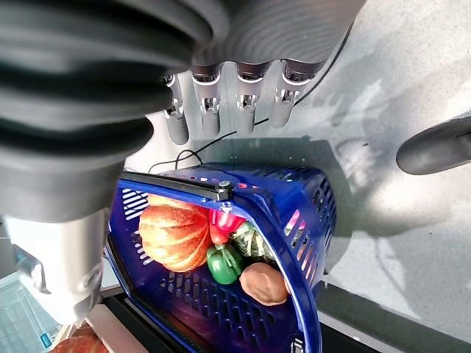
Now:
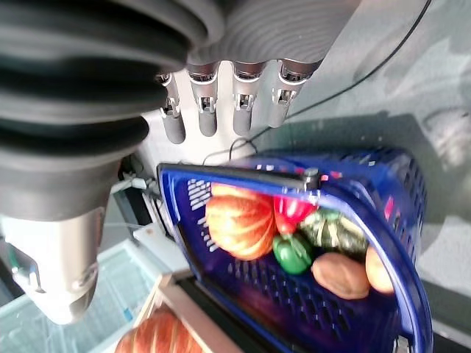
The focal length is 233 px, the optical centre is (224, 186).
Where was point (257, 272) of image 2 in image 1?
[190, 285]
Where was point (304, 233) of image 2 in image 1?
[236, 244]
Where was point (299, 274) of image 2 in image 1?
[229, 285]
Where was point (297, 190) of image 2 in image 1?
[214, 201]
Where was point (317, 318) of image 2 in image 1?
[240, 327]
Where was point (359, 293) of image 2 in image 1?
[278, 300]
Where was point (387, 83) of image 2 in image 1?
[309, 112]
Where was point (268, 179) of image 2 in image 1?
[190, 189]
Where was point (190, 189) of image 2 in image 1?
[123, 198]
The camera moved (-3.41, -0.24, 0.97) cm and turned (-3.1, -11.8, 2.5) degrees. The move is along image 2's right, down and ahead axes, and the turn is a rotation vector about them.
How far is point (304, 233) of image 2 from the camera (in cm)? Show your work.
Same point in image 1: (236, 244)
Lens distortion: small
Without the rotation = (236, 244) rotated by (3.1, 11.8, -2.5) degrees = (287, 231)
Shift in x = 287 - 304 = -17 px
Pixels from centre = 287 - 224 = 63 px
Depth = (focal length * move right - pixels from centre * move ahead) / shift = (233 * (-3.41) - 63 * 0.97) / (-17) = (-794.53 - 61.11) / (-17) = -855.64 / (-17) = 50.3 cm
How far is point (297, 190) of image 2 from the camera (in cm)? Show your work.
Same point in image 1: (214, 201)
Lens distortion: small
Without the rotation = (214, 201) rotated by (3.1, 11.8, -2.5) degrees = (263, 188)
Shift in x = 263 - 297 = -34 px
Pixels from centre = 263 - 224 = 39 px
Depth = (focal length * move right - pixels from centre * move ahead) / shift = (233 * (-3.41) - 39 * 0.97) / (-34) = (-794.53 - 37.83) / (-34) = -832.36 / (-34) = 24.5 cm
